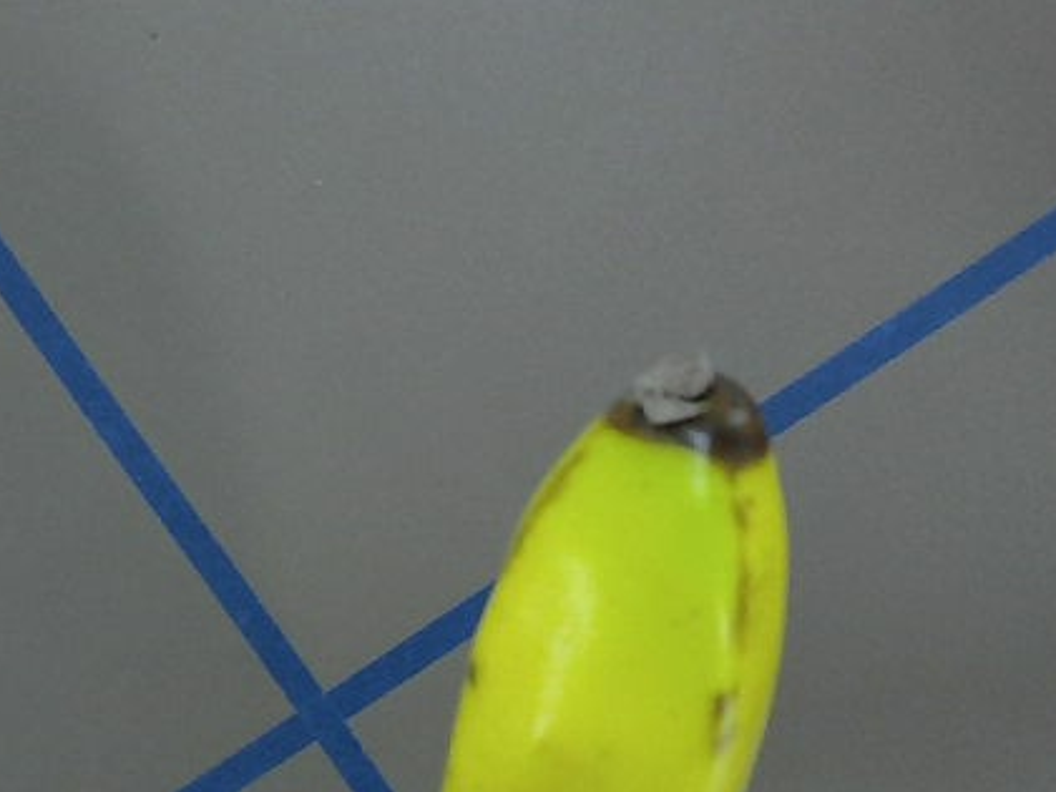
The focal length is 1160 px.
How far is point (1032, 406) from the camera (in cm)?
31.8
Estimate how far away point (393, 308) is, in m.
0.327
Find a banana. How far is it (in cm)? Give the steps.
Position in the image: (629, 637)
Edge pixels: (463, 695), (756, 756)
Size in pixels = sqrt((756 - 463)^2 + (756 - 695)^2) = 299 px
Physical size ≈ 3.3 cm
Depth = focal length * physical size / size in pixels = 1160 * 3.3 / 299 = 12.8 cm
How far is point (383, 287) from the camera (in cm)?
32.7
